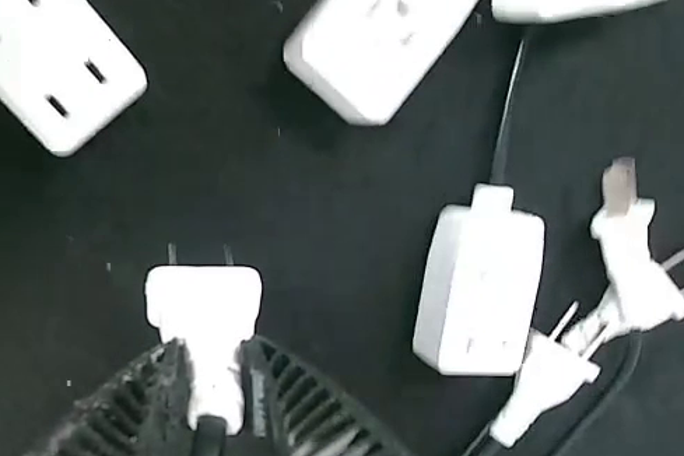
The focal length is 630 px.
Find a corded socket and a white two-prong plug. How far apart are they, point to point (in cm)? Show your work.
Corded socket: at (477, 293), depth ≈ 19.0 cm
White two-prong plug: at (203, 305), depth ≈ 13.4 cm
Difference in the image plane ≈ 7.7 cm
Depth difference = 19.0 − 13.4 = 5.6 cm
Distance = √(difference in the image plane² + depth difference²) = √(7.7² + 5.6²) = 9.5 cm
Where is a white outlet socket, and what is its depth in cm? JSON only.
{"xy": [30, 48], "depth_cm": 14.5}
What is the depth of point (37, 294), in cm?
18.0
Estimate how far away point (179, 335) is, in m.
0.14
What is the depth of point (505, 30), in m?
0.18
